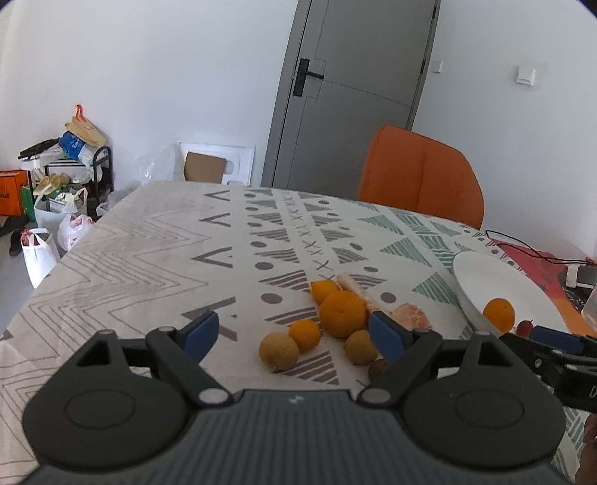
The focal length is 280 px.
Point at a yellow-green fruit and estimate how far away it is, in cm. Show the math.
Pixel: (278, 351)
Endpoints: (261, 342), (297, 360)
Apparent span = √((297 - 261)² + (360 - 342)²) = 40 px
True span ≈ 2.7 cm
Distance = focal length × true span / apparent span = 280 × 2.7 / 40 = 18.9 cm
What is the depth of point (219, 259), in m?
0.27
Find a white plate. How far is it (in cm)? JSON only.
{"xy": [484, 278], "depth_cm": 32.4}
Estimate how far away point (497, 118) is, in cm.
88.9
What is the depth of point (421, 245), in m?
0.40
